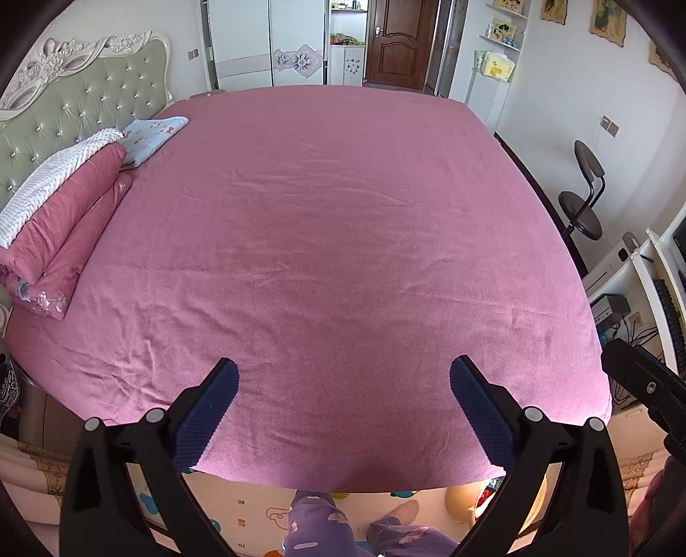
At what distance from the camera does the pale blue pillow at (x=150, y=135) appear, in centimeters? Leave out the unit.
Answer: 87.6
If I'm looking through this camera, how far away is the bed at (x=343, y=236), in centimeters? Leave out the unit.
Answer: 59.8
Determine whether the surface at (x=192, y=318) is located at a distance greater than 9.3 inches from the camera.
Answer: Yes.
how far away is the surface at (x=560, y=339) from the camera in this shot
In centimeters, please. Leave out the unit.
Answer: 46.2
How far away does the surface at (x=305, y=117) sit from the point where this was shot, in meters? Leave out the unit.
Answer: 0.971
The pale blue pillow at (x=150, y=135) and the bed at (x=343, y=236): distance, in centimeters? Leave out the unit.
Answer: 118.6
